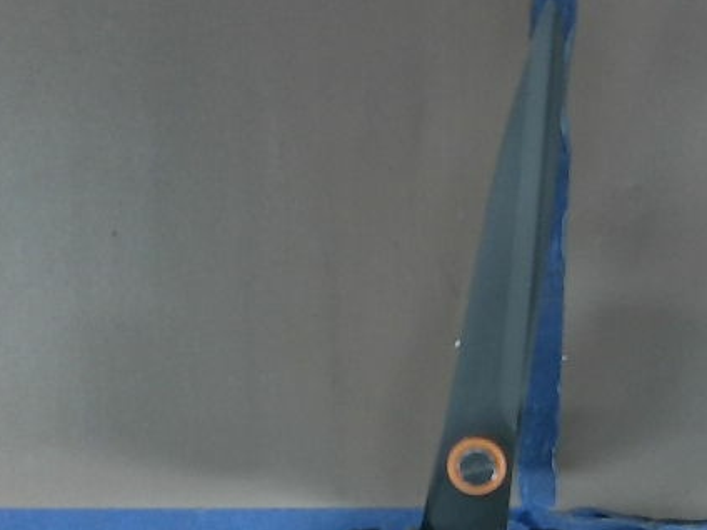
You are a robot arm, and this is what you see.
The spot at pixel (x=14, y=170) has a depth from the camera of 18.3 cm.
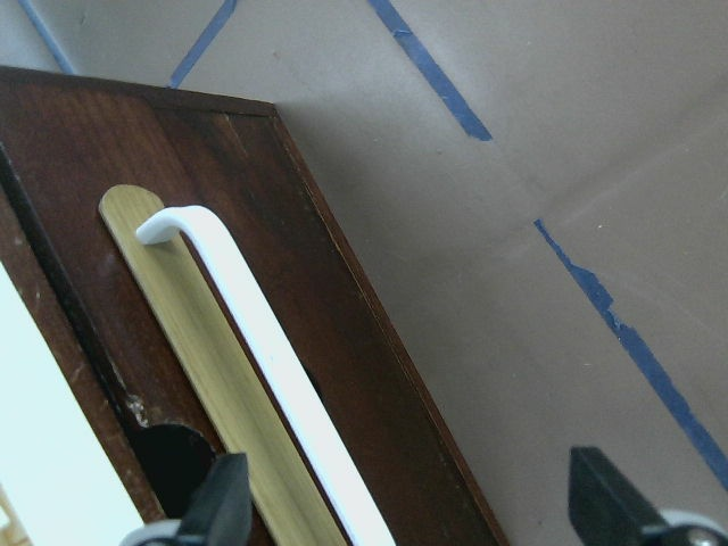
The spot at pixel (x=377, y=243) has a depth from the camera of 34.0 cm.
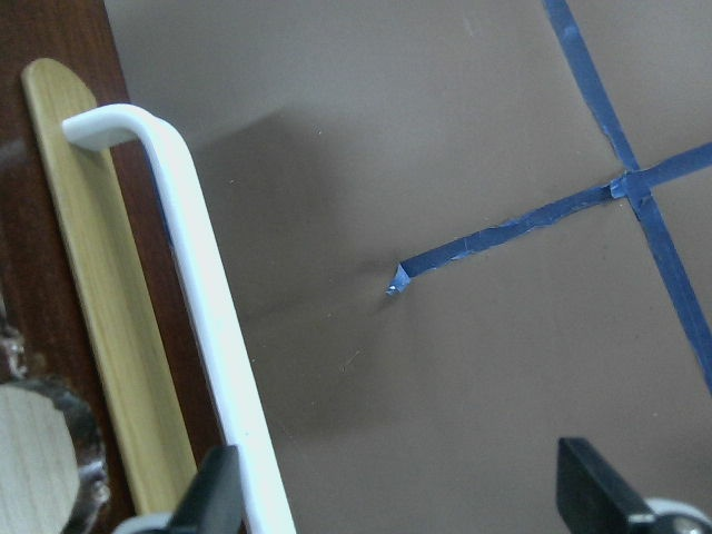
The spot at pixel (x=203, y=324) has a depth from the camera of 14.0 cm.
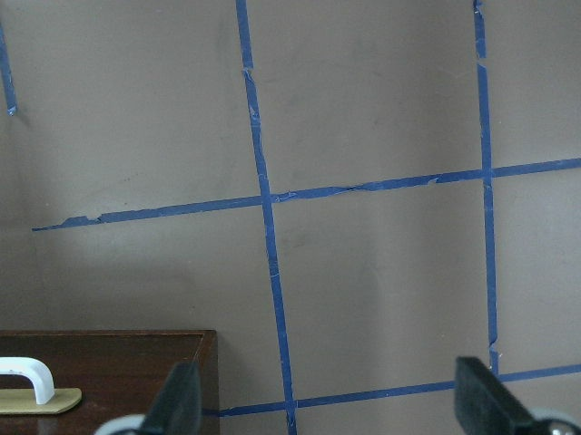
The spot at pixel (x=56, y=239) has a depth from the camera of 44.4 cm.
